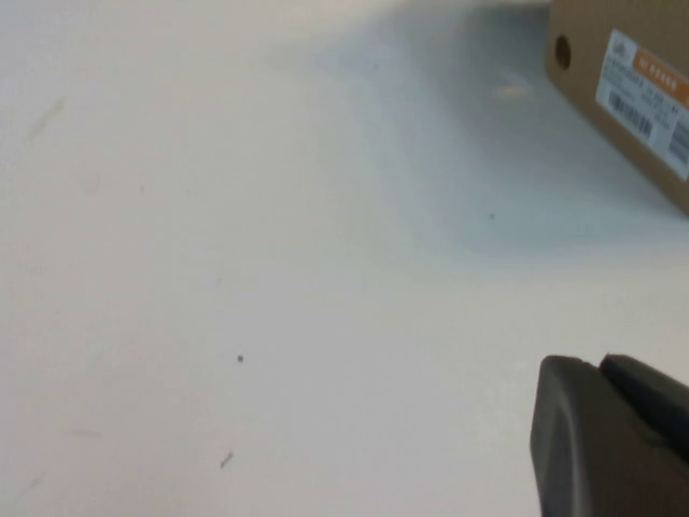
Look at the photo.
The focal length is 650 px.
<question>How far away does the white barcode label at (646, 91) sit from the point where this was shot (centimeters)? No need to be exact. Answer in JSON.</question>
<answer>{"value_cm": 38}</answer>
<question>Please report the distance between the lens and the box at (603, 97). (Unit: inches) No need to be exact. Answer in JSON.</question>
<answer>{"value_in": 17}</answer>
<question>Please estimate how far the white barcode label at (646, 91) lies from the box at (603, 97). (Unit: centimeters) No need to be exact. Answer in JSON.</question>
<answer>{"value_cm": 5}</answer>
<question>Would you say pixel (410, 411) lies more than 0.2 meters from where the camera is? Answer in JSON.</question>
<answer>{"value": true}</answer>
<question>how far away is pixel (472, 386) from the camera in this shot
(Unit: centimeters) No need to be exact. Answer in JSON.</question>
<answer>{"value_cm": 27}</answer>
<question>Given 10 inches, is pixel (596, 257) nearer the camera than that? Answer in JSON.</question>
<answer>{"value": false}</answer>
